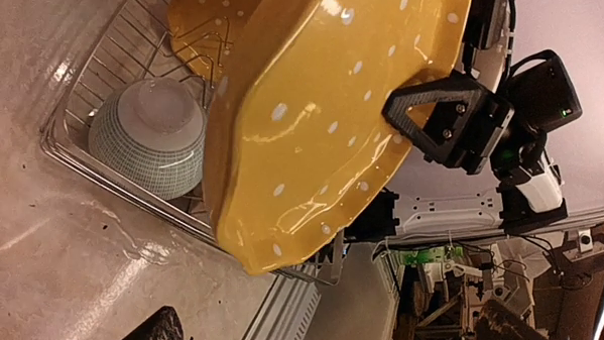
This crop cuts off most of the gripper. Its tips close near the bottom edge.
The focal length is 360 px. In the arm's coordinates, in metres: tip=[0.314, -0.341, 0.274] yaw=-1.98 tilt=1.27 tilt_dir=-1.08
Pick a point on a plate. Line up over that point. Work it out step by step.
Plate: pixel (364, 20)
Where the gripper would land: (29, 275)
Offset right in the image ≈ 0.012 m
Offset up in the image ≈ 0.114 m
Image right, in the arm's axes = (cos(yaw), sin(yaw)) = (cos(-1.98), sin(-1.98)) = (-0.398, -0.917)
Image up, in the arm's axes = (-sin(yaw), cos(yaw)) = (0.917, -0.398)
Move = offset right * image right + offset up * image up = 0.012 * (-0.398, -0.917) + 0.114 * (0.917, -0.398) = (0.100, -0.056) m
Target = tip + move = (0.314, -0.341) + (0.100, -0.056) = (0.414, -0.397) m
Length of the move = sqrt(0.100^2 + (-0.056)^2) = 0.115 m
Already lined up (within 0.02 m)? 0.115 >= 0.02, so no
